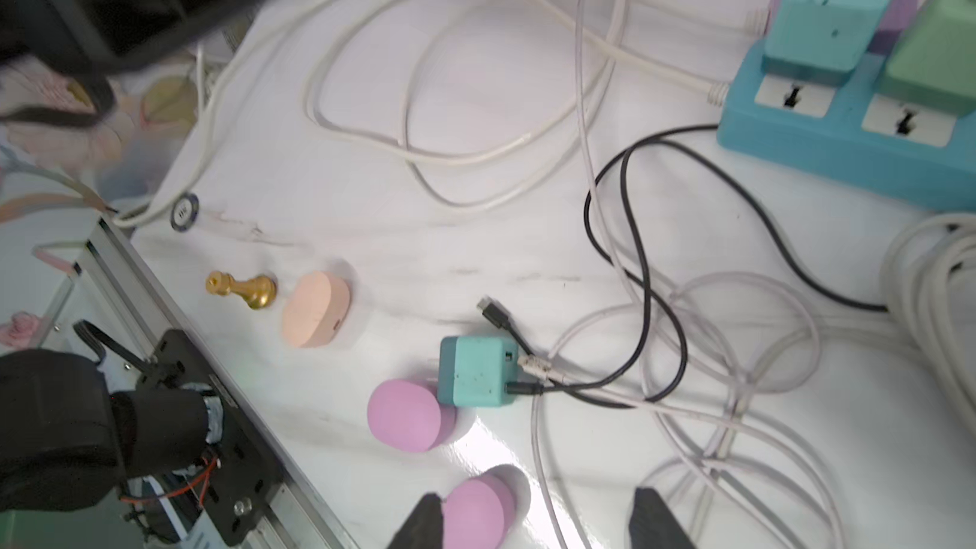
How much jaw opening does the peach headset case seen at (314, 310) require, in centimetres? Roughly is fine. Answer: I'd put it at 4 cm.
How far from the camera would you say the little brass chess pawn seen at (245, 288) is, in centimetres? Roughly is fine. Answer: Close to 34 cm.
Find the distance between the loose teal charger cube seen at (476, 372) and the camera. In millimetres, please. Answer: It's 251 mm away.
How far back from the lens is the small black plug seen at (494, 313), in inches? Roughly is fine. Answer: The small black plug seen at (494, 313) sits about 11 in away.
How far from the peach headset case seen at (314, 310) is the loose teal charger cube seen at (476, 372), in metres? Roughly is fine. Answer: They're about 0.15 m apart.
